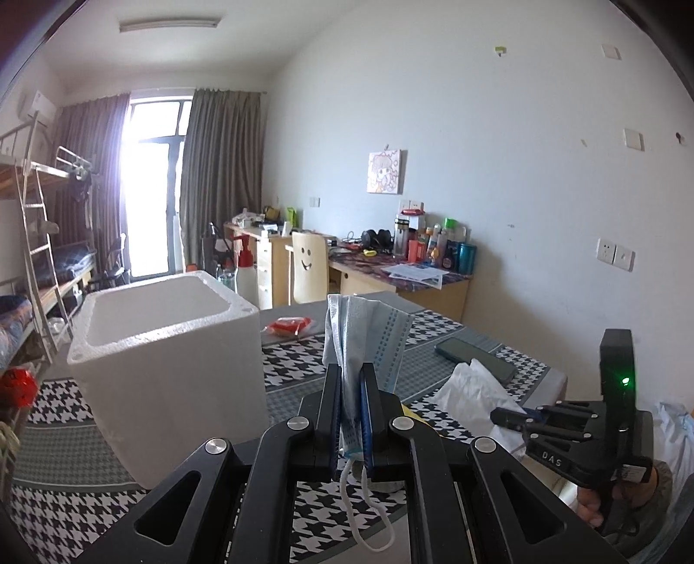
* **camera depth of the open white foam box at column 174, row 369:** 16.7 cm
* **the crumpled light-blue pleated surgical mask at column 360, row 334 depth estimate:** 12.3 cm
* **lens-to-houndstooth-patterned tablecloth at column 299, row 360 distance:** 43.7 cm
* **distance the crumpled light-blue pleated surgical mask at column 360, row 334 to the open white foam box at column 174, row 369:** 14.9 cm
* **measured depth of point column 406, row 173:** 148.1 cm
